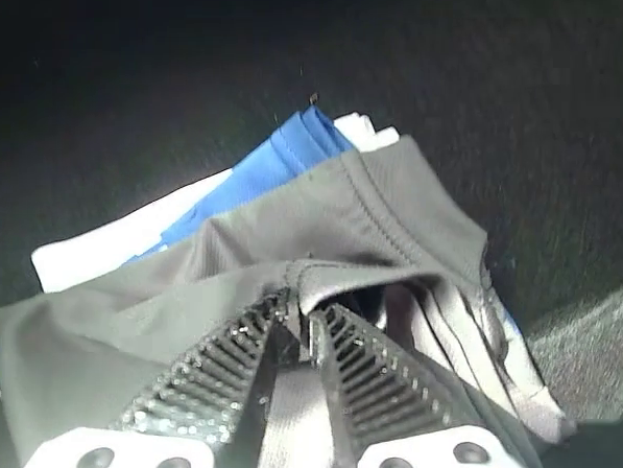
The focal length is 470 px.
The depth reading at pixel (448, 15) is 9.2 inches.
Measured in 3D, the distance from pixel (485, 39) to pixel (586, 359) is 6.3 inches.
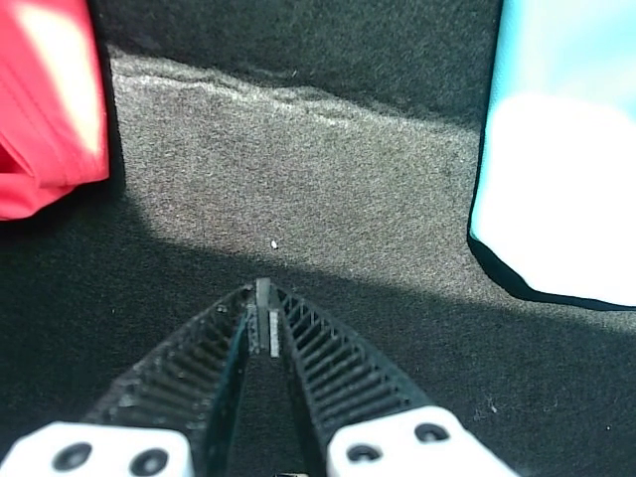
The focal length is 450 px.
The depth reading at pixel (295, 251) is 8.2 inches.
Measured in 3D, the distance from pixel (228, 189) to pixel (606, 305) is 7.4 inches.
